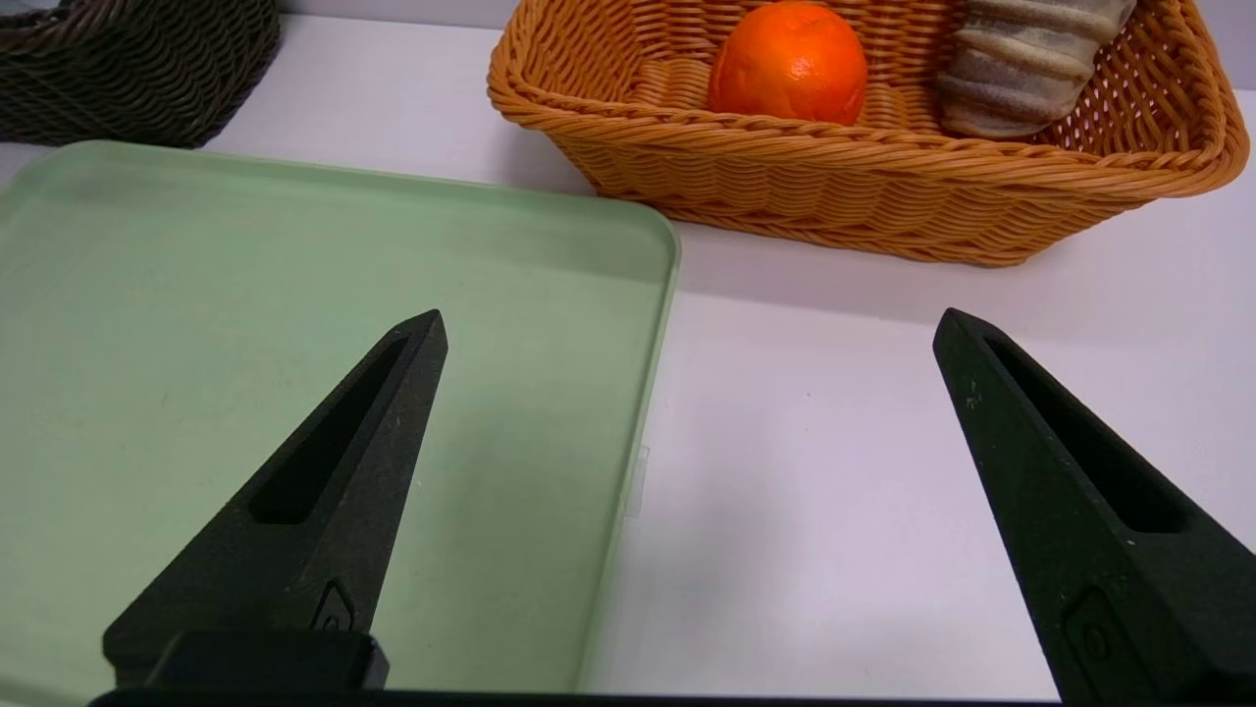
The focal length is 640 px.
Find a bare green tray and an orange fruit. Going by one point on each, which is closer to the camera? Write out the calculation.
Bare green tray: at (246, 296), depth ≈ 31.9 cm
Orange fruit: at (788, 61), depth ≈ 27.9 cm
Compare the depths: 27.9 < 31.9
Answer: orange fruit
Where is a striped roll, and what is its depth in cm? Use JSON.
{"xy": [1020, 59], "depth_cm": 29.6}
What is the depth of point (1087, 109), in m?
0.304
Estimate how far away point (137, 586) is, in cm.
24.4
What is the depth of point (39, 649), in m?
0.233
